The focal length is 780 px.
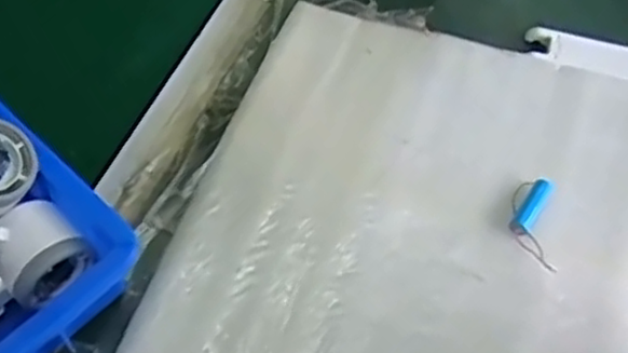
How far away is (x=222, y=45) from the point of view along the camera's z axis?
0.659m

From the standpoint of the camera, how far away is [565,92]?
2.095ft

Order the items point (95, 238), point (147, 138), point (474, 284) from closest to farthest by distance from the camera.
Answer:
point (95, 238)
point (474, 284)
point (147, 138)

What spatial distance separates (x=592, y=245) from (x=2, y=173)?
0.415 meters

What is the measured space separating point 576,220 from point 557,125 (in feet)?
0.272

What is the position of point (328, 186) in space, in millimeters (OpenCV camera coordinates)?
(11, 7, 587)

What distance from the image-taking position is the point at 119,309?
54.2 cm

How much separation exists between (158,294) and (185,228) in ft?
0.173

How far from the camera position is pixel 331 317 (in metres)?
0.540

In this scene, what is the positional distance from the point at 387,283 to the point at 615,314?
0.162m

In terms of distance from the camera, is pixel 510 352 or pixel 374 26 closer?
pixel 510 352

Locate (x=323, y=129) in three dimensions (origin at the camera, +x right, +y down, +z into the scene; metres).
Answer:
(0.007, -0.037, 0.612)

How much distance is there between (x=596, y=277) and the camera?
0.563 meters

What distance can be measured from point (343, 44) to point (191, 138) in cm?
15.6

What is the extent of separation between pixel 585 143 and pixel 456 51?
12.6cm

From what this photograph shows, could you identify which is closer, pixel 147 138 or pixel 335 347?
pixel 335 347

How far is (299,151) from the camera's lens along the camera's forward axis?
23.80 inches

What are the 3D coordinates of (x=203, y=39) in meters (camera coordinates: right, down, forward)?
(-0.095, -0.118, 0.667)

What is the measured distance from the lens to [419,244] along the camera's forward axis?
56.3 centimetres

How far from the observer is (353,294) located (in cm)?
54.7

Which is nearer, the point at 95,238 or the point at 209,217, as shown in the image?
the point at 95,238

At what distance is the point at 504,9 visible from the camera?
0.702m

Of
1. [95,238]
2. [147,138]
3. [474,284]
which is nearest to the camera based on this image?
[95,238]
